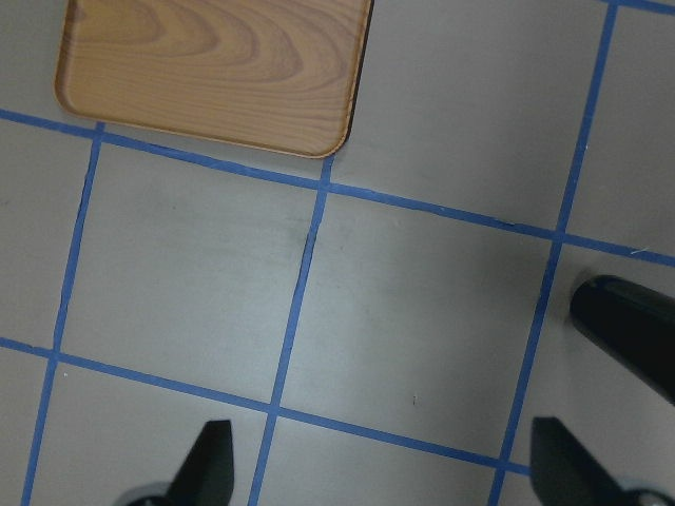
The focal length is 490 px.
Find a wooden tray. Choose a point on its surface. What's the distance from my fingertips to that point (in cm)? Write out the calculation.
Where the fingertips would meet: at (378, 429), depth: about 16.0 cm
Wooden tray: at (249, 73), depth: about 49.8 cm
Forward = object depth - fingertip depth = 49.8 - 16.0 = 33.8 cm
Right of the fingertips: about -10.6 cm
Down from the fingertips: about -24.1 cm
Total distance = sqrt(forward^2 + right^2 + down^2) = sqrt(33.8^2 + (-10.6)^2 + (-24.1)^2) = 42.8 cm
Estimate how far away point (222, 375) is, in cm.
51.2
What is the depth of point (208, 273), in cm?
50.9
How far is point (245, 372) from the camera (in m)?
0.51
